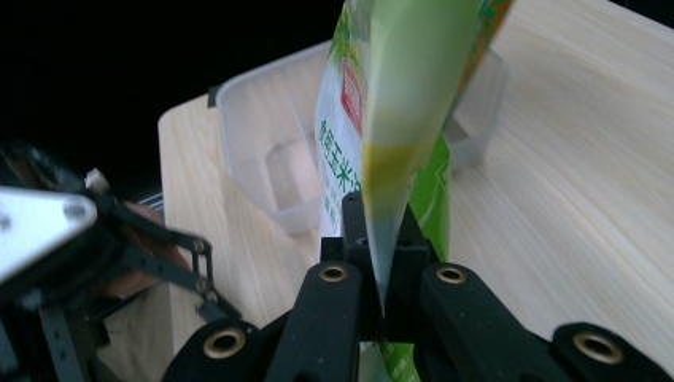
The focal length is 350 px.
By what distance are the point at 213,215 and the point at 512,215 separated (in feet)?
0.945

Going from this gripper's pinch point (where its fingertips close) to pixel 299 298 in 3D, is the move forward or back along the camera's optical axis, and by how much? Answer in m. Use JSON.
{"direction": "back", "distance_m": 0.048}

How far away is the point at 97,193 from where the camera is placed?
0.189m

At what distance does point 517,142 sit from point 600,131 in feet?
0.244

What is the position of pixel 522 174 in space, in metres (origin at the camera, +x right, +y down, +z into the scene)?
(0.171, -0.015, 0.317)

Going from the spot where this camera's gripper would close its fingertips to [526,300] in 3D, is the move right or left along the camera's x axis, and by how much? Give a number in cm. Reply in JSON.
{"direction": "right", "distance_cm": 13.2}

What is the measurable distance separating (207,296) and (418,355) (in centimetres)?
15.2

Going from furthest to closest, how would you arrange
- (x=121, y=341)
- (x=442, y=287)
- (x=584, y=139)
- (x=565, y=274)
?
1. (x=121, y=341)
2. (x=584, y=139)
3. (x=565, y=274)
4. (x=442, y=287)

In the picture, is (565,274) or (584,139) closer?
(565,274)

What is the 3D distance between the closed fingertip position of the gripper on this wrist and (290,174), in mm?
268

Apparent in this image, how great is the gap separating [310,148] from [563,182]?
24.9 centimetres

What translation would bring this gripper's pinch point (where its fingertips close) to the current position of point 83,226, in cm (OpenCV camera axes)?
(-13.6, 1.1, 5.9)

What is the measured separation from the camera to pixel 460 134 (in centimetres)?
35.8

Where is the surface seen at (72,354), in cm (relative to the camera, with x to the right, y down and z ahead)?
(-12.9, 8.0, 16.8)

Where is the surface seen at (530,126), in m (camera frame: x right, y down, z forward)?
(0.195, -0.065, 0.347)

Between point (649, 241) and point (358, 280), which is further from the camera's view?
point (649, 241)

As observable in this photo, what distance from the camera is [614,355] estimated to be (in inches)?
2.04

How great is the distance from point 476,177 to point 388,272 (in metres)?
0.277

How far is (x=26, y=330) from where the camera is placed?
6.68 inches

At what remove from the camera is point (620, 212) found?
0.912ft

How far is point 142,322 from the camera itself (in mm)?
400

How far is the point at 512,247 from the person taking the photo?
0.918 feet

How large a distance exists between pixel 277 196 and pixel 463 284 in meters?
0.304

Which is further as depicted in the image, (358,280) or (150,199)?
(150,199)

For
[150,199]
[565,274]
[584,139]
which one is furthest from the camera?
[150,199]

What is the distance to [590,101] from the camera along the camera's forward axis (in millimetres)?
350

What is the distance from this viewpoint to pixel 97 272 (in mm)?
179
